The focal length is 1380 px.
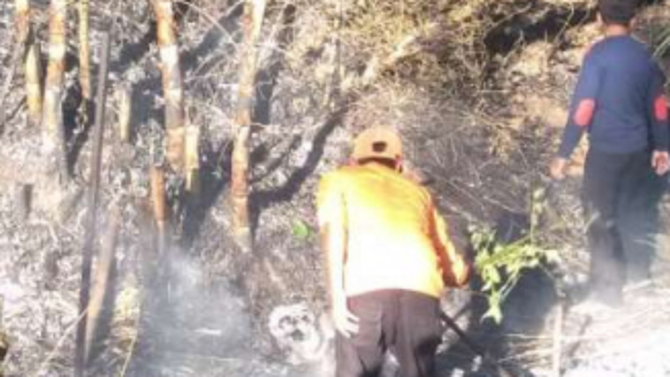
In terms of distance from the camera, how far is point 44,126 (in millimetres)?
7027

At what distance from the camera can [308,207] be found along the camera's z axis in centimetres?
767

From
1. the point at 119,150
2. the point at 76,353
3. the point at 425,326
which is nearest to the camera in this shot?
the point at 425,326

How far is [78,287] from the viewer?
6.72 meters

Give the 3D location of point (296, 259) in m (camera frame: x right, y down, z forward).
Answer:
(-0.20, 0.37, 7.32)

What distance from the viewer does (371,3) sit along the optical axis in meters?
8.22

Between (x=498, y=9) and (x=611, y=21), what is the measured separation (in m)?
2.23

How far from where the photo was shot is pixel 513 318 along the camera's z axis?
23.5 ft

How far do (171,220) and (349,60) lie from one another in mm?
1911

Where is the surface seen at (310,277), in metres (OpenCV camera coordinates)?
(-0.13, 0.46, 7.22)

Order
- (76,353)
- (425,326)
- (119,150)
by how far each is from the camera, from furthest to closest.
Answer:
(119,150)
(76,353)
(425,326)

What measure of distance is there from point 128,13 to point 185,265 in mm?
1854

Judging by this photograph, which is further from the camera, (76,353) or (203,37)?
(203,37)

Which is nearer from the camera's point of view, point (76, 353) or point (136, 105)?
point (76, 353)

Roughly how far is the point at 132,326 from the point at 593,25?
14.1 ft

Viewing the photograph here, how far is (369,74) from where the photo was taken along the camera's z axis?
8.40 m

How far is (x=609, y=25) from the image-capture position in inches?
266

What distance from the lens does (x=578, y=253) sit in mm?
7783

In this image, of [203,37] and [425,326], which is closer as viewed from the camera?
[425,326]

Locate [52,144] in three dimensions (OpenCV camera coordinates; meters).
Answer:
(-1.40, -0.21, 6.99)

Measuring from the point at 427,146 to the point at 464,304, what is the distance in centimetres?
159

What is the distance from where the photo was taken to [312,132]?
8095 millimetres

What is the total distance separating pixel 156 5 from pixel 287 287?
5.22 ft
